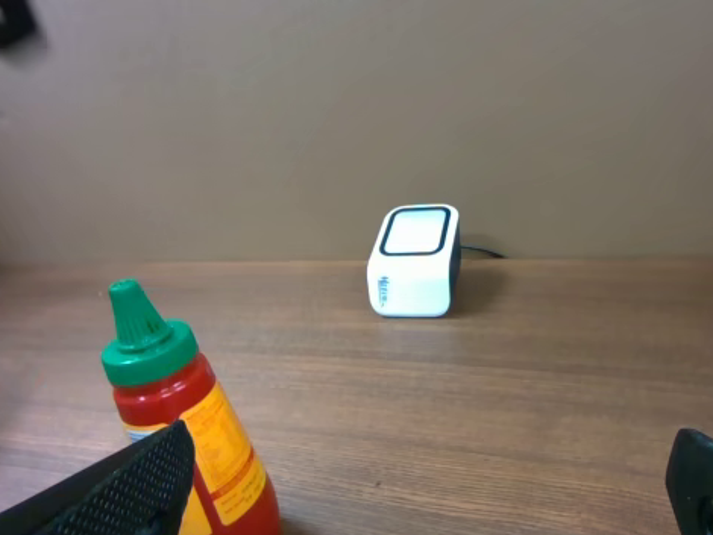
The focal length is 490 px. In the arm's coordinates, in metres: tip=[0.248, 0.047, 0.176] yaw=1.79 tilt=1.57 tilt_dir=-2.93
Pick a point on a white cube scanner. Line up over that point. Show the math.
White cube scanner: pixel (414, 261)
Going straight down, the gripper lands: below the image
Error right in the image ≈ -0.034 m
Error up in the image ≈ 0.397 m
Image right, in the arm's axes = (cos(yaw), sin(yaw)) = (cos(1.79), sin(1.79)) = (-0.217, 0.976)
Image up, in the arm's axes = (-sin(yaw), cos(yaw)) = (-0.976, -0.217)
Move = error right * image right + error up * image up = -0.034 * (-0.217, 0.976) + 0.397 * (-0.976, -0.217) = (-0.380, -0.119) m
Target = tip + move = (0.248, 0.047) + (-0.380, -0.119) = (-0.132, -0.072) m
Length of the move = sqrt((-0.380)^2 + (-0.119)^2) = 0.398 m
Lined up before moving (within 0.02 m)? 0.398 >= 0.02, so no
